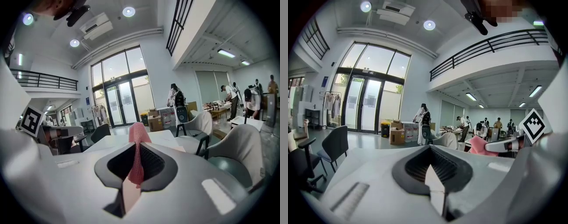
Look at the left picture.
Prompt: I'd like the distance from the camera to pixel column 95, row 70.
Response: About 3.34 meters

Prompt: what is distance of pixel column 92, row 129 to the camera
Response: About 3.47 meters

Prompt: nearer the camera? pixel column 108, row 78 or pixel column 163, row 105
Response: Pixel column 163, row 105

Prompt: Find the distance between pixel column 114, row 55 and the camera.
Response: About 3.07 meters

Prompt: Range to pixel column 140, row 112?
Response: About 3.21 meters

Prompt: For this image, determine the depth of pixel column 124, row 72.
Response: About 3.10 meters

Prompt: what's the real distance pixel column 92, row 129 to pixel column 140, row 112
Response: About 3.04 meters

